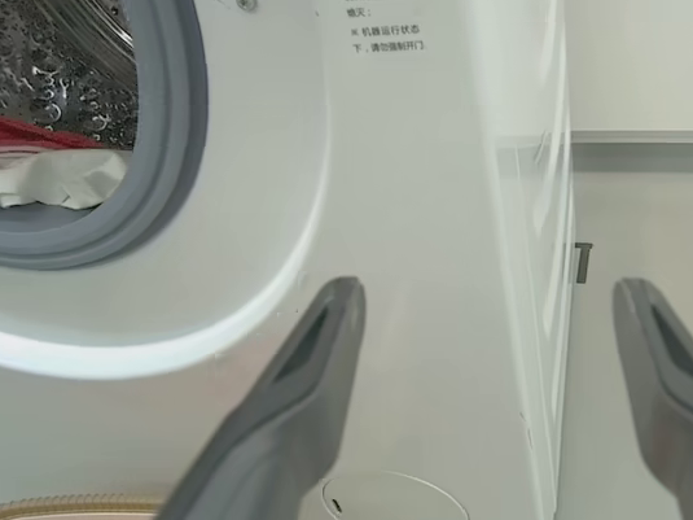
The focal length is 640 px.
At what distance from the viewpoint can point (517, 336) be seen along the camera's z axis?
1.032ft

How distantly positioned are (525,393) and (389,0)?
0.220m

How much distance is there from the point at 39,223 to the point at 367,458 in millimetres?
244

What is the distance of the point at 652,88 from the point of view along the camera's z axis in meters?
0.739

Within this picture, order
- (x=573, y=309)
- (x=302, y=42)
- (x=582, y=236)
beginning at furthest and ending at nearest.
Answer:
(x=582, y=236) → (x=573, y=309) → (x=302, y=42)

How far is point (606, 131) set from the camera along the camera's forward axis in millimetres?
798

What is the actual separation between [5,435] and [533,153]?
0.446 m

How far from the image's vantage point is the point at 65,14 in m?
0.684

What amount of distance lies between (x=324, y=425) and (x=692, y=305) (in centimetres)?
65.9

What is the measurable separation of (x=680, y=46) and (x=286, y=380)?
77.7 cm

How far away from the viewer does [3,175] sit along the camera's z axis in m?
0.427

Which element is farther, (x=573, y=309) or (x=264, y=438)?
(x=573, y=309)

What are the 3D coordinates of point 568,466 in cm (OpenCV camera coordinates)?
(18.8, 17.8, 52.8)

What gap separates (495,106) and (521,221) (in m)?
0.075

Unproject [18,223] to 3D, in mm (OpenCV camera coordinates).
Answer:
(-193, -22, 414)

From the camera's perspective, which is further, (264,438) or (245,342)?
(245,342)

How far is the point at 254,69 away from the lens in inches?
10.98

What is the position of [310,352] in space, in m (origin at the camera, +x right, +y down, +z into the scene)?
(-0.005, 0.013, 0.093)

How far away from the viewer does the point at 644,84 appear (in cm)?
73.8

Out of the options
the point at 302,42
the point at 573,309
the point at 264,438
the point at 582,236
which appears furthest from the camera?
the point at 582,236

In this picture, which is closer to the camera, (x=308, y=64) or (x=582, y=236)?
(x=308, y=64)

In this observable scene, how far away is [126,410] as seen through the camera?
455mm

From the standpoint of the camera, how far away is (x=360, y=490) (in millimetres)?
447
